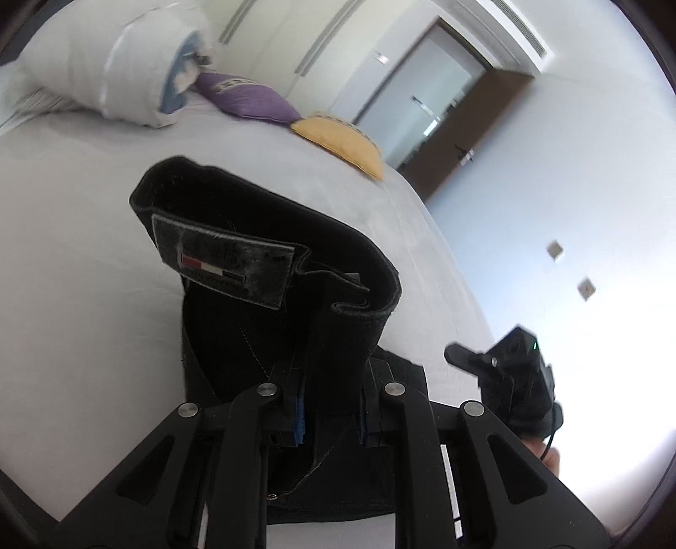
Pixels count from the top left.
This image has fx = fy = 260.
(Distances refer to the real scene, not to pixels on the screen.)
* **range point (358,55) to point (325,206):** 82.6 in
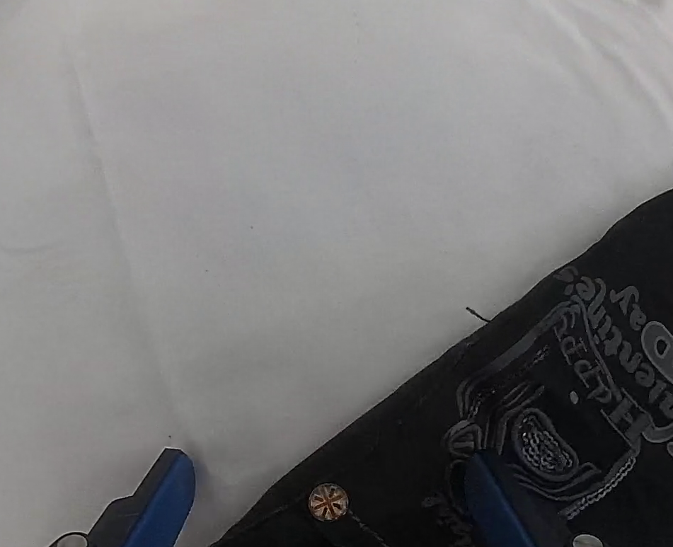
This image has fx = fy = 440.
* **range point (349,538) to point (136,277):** 4.3 in
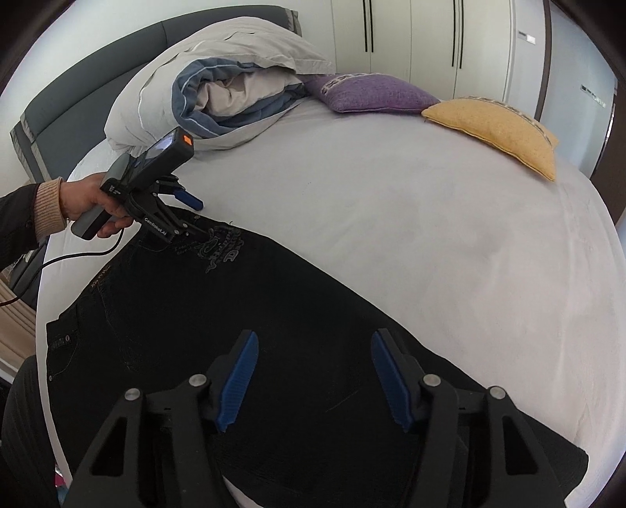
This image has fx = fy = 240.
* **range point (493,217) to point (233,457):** 18.8 in
